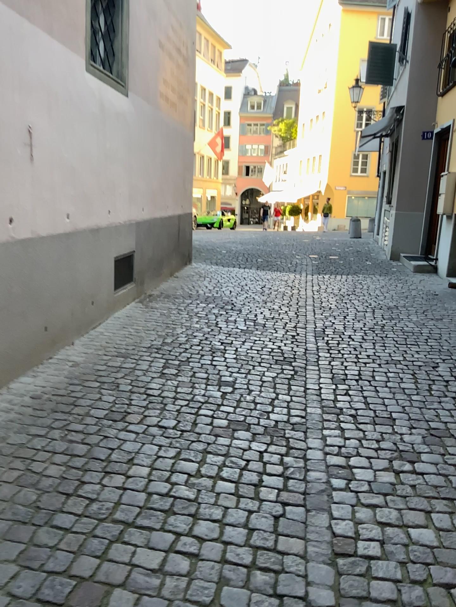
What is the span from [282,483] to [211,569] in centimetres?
62

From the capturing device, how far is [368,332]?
4746mm

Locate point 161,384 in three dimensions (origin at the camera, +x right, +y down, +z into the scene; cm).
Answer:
(-42, 57, 326)

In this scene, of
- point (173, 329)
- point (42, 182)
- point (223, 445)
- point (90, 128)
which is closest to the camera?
point (223, 445)

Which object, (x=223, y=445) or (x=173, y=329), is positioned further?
(x=173, y=329)

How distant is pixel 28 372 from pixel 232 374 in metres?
1.36

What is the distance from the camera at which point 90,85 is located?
419cm

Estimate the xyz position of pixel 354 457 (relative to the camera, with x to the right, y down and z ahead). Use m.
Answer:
(0.62, 0.79, 2.47)

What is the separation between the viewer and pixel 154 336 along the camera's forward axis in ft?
14.0

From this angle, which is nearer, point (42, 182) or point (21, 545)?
point (21, 545)

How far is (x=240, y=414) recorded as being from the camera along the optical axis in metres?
2.90

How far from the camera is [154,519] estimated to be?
1.91m

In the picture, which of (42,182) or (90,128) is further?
(90,128)

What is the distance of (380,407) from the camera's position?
10.1ft

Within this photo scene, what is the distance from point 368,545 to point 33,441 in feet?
5.12

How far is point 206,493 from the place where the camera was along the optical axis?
2105 millimetres

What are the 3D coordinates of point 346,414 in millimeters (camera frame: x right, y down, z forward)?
(704, 696, 2967)

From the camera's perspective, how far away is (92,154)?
13.9ft

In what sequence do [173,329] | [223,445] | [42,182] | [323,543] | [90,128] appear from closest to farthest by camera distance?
[323,543] → [223,445] → [42,182] → [90,128] → [173,329]

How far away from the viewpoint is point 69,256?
3877 mm

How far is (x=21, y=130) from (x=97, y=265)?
1.77 metres

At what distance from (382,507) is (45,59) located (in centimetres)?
323

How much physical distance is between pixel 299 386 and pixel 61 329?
181 centimetres
